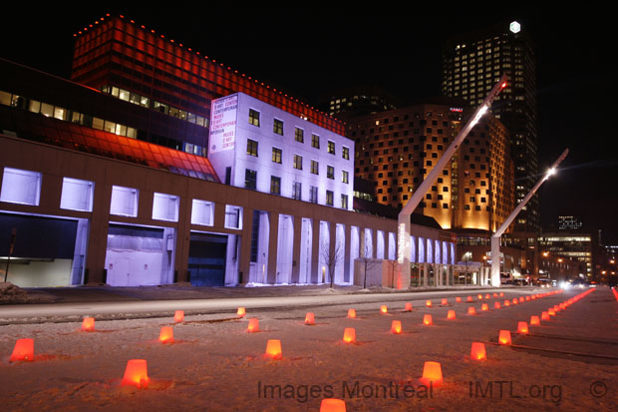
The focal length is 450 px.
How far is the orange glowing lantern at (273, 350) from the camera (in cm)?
864.1
